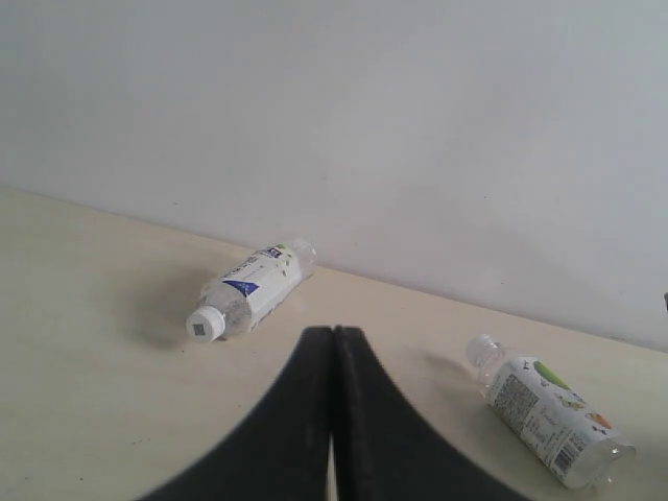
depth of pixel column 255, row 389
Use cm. 44.9 centimetres.
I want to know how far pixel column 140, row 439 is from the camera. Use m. 0.364 metres.
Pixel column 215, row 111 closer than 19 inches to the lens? No.
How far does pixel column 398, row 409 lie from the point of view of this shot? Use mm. 82 millimetres.
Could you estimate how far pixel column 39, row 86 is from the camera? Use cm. 57.0 centimetres.
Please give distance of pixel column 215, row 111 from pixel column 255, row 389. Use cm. 32.8 centimetres.
